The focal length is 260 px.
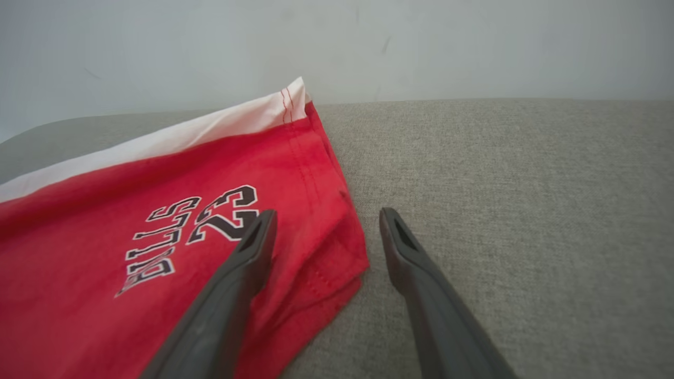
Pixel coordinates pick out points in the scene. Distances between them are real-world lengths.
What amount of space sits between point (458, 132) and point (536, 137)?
0.153ft

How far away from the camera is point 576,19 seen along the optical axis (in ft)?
0.80

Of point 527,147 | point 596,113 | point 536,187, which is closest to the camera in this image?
point 536,187

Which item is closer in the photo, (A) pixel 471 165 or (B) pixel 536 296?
(B) pixel 536 296

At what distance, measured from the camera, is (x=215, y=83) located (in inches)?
15.58

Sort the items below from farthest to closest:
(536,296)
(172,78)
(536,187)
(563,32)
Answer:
(172,78)
(563,32)
(536,187)
(536,296)

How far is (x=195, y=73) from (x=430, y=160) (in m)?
0.40

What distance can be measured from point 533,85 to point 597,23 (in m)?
0.08

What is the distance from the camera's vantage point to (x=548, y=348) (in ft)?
0.27

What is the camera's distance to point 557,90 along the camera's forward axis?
11.56 inches

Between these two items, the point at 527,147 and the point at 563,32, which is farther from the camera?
the point at 563,32

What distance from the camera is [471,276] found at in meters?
0.10

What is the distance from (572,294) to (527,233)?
27 mm

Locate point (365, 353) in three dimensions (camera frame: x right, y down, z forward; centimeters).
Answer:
(1.0, 5.6, 8.7)

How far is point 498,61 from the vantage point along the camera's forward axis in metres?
0.29

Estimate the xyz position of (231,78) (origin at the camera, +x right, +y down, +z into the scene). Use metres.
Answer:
(-0.155, -0.165, 0.383)

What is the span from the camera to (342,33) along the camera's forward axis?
310 millimetres

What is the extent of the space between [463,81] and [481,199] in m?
0.25

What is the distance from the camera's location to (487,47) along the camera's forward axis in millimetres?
283

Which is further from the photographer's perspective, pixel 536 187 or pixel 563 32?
pixel 563 32

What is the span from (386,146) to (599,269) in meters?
0.12

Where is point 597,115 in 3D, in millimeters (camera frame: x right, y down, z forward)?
(185, -52, 175)

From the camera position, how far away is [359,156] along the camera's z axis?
0.557 ft
